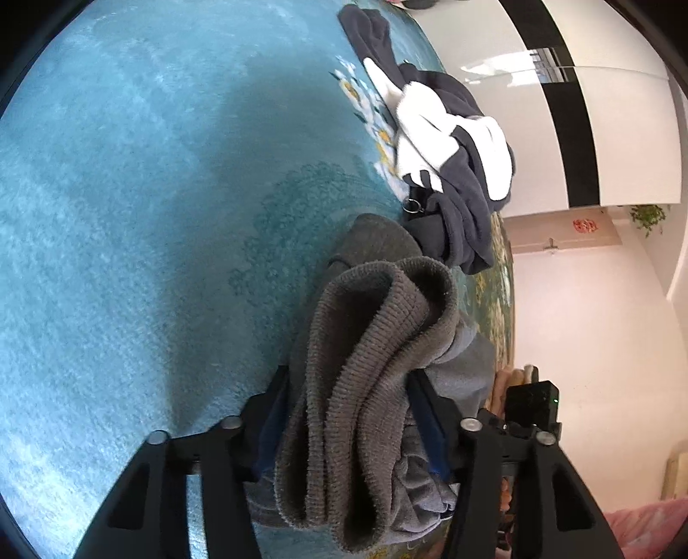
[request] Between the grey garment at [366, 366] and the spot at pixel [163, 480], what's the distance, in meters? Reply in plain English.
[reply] The vector from the grey garment at [366, 366] to the spot at pixel [163, 480] has a length of 0.075 m.
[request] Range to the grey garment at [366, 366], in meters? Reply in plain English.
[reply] Measured from the camera, the grey garment at [366, 366] is 0.088 m away.
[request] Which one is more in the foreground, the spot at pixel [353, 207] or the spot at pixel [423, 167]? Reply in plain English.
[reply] Of the two, the spot at pixel [353, 207] and the spot at pixel [423, 167], the one nearest the camera is the spot at pixel [353, 207].
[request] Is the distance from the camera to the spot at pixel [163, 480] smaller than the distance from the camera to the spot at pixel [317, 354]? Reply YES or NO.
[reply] YES
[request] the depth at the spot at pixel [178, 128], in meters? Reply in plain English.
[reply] The spot at pixel [178, 128] is at a depth of 0.086 m.
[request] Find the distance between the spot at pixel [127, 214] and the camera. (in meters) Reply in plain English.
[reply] The estimated depth of the spot at pixel [127, 214] from the camera is 0.072 m.
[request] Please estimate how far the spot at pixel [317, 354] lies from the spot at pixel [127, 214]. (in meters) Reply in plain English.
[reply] Between the spot at pixel [317, 354] and the spot at pixel [127, 214], the distance is 0.094 m.
